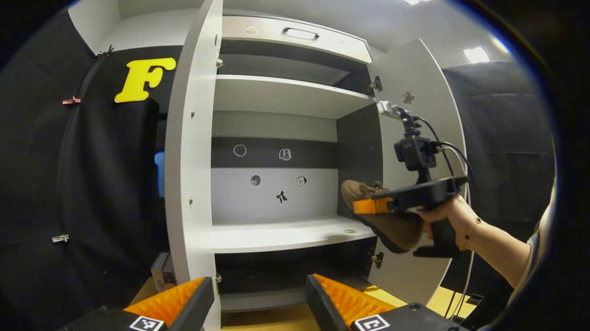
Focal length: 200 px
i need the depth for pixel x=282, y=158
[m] Pixel x=282, y=158 sits about 0.725 metres away.
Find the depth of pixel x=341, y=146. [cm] 77.0 centimetres, roughly.
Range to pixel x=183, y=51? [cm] It's about 14.3 centimetres away.
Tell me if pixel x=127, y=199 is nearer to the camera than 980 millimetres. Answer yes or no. yes
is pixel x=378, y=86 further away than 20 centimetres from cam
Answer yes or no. yes
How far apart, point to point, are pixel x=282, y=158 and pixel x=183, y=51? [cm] The distance is about 59.5 centimetres.
